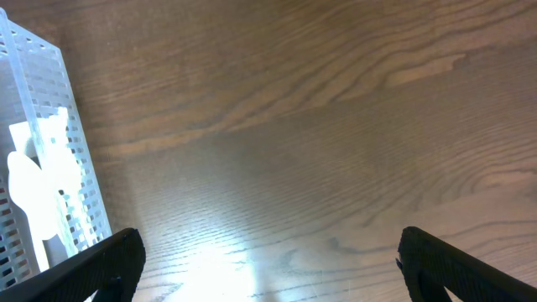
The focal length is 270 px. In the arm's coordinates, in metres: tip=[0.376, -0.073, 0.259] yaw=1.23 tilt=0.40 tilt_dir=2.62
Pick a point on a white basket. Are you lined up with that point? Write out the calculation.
White basket: pixel (36, 92)
Where the gripper would land: (251, 169)
Offset right in the picture ≈ -0.227 m
Offset up in the picture ≈ 0.085 m
Picture right, in the arm's axes = (cos(yaw), sin(yaw)) = (cos(1.23), sin(1.23)) = (0.334, 0.942)
Picture up, in the arm's axes = (-sin(yaw), cos(yaw)) = (-0.942, 0.334)
Move = offset right × picture right + offset up × picture up = -0.227 × (0.334, 0.942) + 0.085 × (-0.942, 0.334) = (-0.156, -0.185) m
Goal = tip + move = (0.376, -0.073) + (-0.156, -0.185) = (0.220, -0.258) m
Distance to move = √((-0.156)² + (-0.185)²) = 0.242 m
Lined up (within 0.02 m)? 0.242 ≥ 0.02, so no
